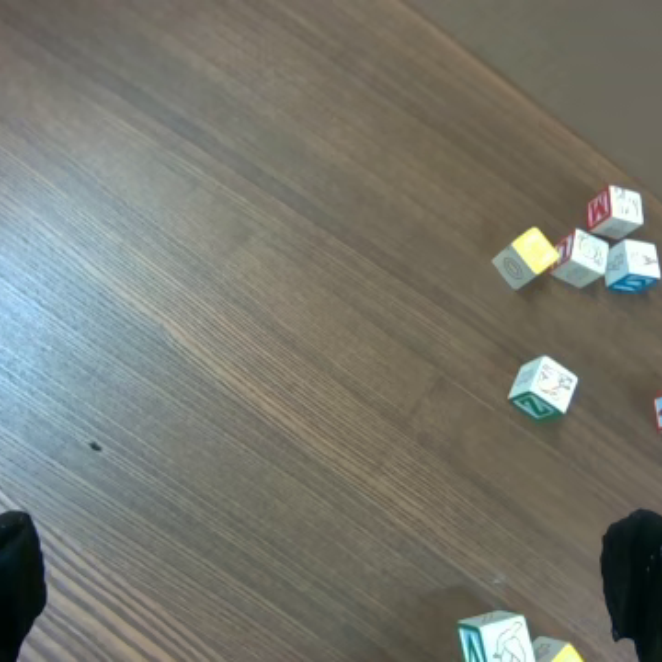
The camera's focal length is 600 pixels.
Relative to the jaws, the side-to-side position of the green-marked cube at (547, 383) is 5.7in to the right.
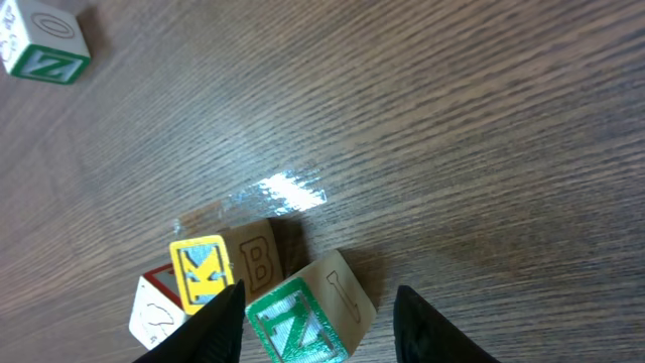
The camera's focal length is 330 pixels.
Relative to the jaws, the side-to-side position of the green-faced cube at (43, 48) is 5.7in to the left.
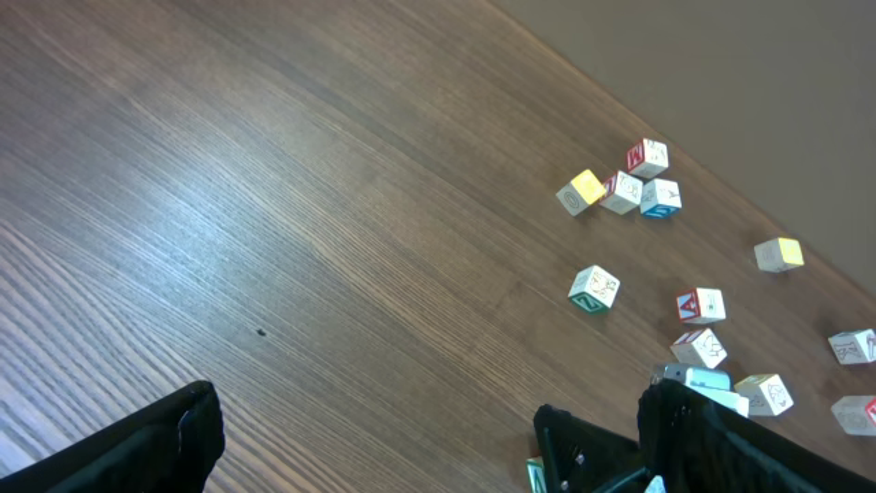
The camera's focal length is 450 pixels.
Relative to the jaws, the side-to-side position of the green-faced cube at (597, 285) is 5.7in to the right.
